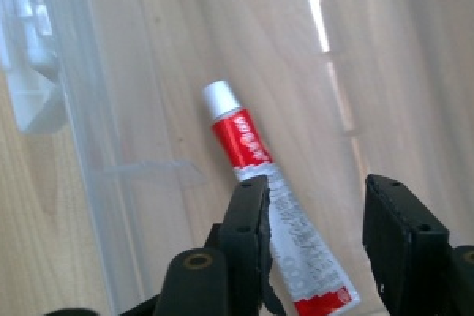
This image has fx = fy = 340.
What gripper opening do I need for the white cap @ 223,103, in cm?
About 1.4 centimetres across.
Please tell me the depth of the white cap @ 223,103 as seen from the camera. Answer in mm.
Estimated at 172 millimetres.
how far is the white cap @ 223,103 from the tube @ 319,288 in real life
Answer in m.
They're about 0.105 metres apart.
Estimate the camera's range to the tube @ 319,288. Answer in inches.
It's 6.9 inches away.
